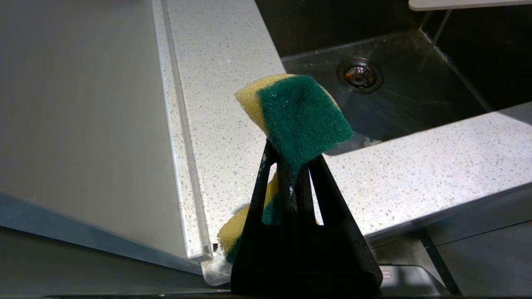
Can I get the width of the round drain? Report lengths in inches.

4.6

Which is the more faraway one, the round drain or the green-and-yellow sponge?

round drain

